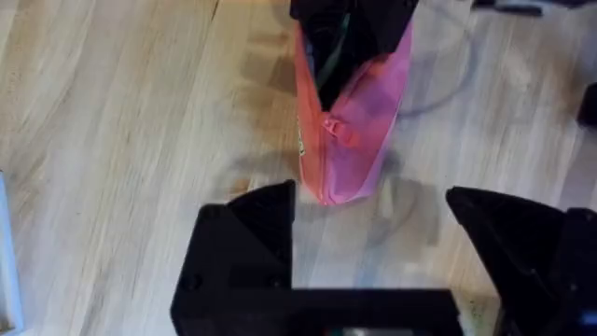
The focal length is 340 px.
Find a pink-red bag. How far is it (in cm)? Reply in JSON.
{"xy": [345, 133], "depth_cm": 28.9}
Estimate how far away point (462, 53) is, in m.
0.368
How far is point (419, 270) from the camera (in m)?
0.359
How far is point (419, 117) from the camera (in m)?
0.367
